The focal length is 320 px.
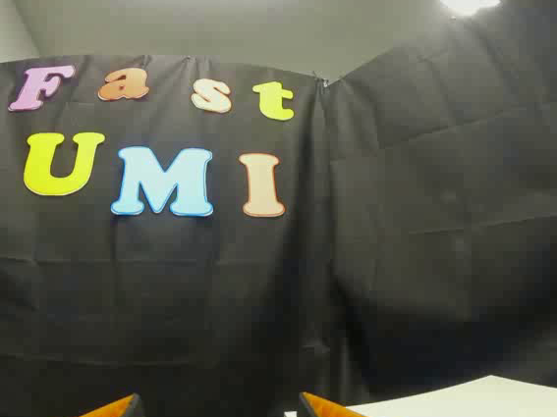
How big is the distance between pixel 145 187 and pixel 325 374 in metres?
0.99

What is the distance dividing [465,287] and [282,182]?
794mm

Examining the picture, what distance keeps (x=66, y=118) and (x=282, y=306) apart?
120.4cm

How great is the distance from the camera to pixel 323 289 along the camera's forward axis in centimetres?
110.9

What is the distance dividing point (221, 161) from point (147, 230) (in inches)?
16.33

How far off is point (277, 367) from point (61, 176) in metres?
1.12

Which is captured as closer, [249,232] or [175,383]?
[175,383]

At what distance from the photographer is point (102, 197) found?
990mm

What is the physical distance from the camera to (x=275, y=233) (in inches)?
46.22

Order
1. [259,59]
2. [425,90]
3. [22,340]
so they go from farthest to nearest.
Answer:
1. [259,59]
2. [425,90]
3. [22,340]

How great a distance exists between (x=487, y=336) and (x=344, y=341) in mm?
506

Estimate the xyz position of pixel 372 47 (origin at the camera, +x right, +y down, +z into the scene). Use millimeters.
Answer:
(650, -1235, 1808)

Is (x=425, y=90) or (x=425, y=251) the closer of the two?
(x=425, y=251)

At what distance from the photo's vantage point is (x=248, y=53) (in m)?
1.71

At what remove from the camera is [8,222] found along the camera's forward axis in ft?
2.71

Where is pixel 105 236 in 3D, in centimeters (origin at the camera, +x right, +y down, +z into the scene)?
(-56.0, 9.0, 93.9)

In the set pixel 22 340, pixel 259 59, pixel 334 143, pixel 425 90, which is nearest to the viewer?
pixel 22 340

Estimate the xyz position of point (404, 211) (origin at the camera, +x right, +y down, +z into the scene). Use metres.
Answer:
(0.411, -0.003, 1.000)

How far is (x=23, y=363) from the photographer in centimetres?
65.5

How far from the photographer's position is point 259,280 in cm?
107.9

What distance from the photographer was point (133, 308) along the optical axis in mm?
877

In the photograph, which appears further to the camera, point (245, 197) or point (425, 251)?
point (245, 197)

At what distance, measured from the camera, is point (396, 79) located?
3.935 ft
